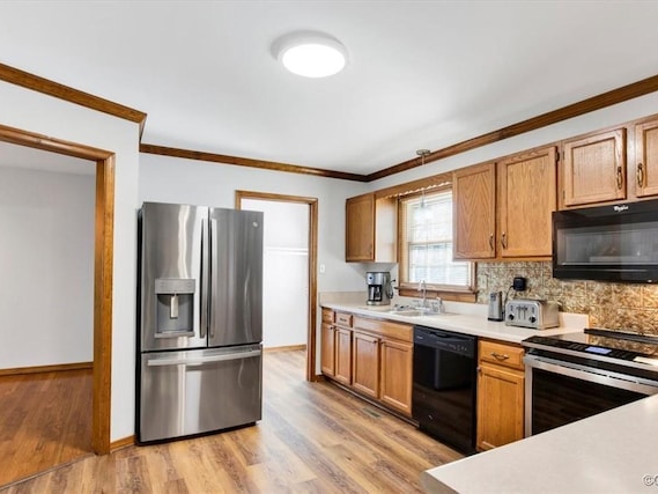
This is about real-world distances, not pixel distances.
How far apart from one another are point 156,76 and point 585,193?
2.69 meters

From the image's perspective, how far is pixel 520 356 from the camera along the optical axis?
8.20 feet

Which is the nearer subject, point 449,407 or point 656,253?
point 656,253

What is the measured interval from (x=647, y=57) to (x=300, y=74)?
186 centimetres

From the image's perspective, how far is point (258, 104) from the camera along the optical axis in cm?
297

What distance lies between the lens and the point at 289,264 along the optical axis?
6684 mm

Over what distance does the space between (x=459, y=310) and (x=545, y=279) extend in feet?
2.99

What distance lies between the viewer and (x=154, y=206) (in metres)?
3.15

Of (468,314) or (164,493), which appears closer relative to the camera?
(164,493)

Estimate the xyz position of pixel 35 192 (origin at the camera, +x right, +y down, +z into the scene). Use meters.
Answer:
(-3.50, -0.65, 5.16)

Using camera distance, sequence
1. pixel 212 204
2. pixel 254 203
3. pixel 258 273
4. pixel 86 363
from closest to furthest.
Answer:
pixel 258 273 < pixel 212 204 < pixel 86 363 < pixel 254 203

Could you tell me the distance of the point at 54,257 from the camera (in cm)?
526

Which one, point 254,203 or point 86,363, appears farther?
point 254,203

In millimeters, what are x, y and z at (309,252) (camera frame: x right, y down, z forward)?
(-223, 67, 4864)

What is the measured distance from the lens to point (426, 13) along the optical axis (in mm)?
1836

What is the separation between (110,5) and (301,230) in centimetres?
497

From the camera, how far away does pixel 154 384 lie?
315 cm

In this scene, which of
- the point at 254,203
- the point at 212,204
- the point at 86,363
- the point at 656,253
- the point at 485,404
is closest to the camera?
the point at 656,253

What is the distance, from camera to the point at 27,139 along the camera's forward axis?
2628mm

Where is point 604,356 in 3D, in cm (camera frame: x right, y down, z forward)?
(138, 55, 205)

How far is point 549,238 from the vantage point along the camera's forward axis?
8.83ft

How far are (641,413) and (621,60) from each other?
198cm

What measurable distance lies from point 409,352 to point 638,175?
79.3 inches
